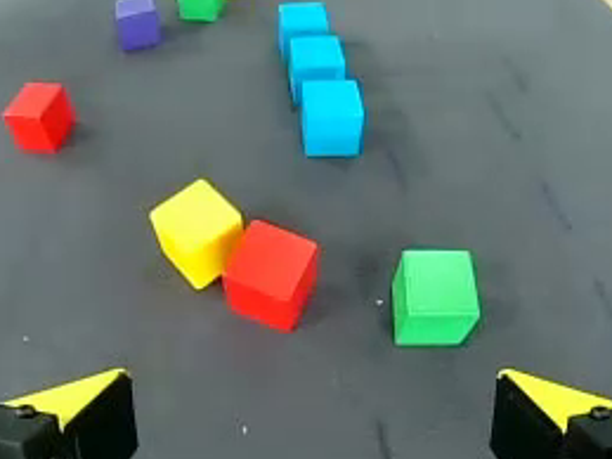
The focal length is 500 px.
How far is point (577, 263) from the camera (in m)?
0.24
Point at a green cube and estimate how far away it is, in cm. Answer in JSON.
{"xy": [435, 296], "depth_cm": 19.0}
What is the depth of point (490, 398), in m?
0.19
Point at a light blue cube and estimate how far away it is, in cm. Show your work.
Pixel: (329, 102)
Edge pixels: (331, 81), (331, 157)
Apparent size = 157 - 81 = 76 px
True size ≈ 4.1 cm
Distance = focal length · true size / apparent size = 500 · 4.1 / 76 = 27.0 cm
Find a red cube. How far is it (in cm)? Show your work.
Pixel: (272, 268)
Edge pixels: (253, 317), (287, 232)
Apparent size = √((287 - 253)² + (317 - 232)²) = 92 px
True size ≈ 3.8 cm
Distance = focal length · true size / apparent size = 500 · 3.8 / 92 = 20.7 cm
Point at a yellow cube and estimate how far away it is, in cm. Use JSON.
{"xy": [199, 230], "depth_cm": 20.2}
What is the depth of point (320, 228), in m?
0.24
